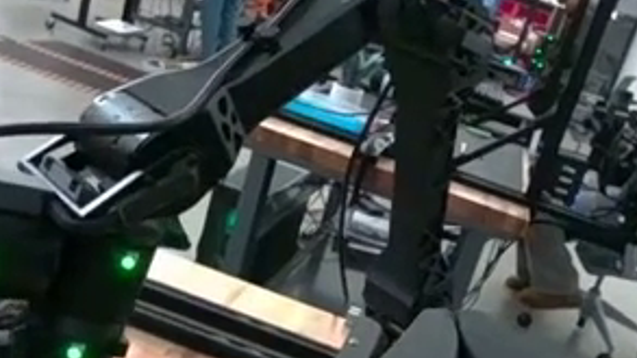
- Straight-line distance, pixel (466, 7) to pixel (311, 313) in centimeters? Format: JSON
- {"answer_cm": 47.8}
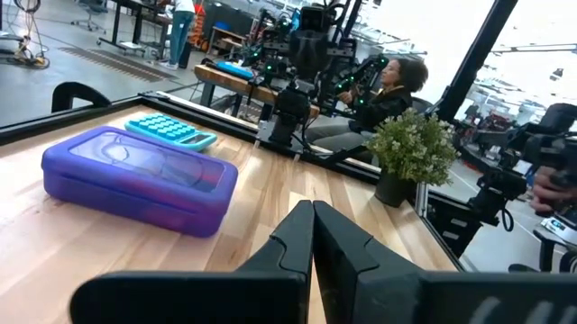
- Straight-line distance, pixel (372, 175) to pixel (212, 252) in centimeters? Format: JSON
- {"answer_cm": 55.5}
